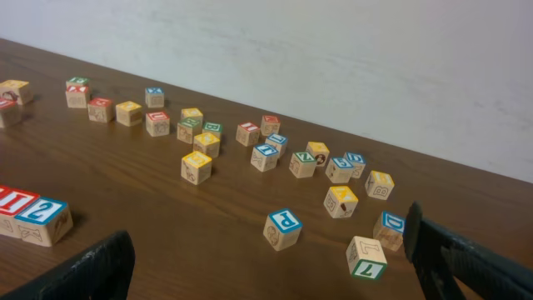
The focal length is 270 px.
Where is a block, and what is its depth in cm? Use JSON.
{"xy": [281, 229], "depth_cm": 28.5}
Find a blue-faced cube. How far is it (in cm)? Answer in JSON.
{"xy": [339, 169], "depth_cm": 41.5}
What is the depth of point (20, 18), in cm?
66.5
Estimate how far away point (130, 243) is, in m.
0.09
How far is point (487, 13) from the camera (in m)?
0.45
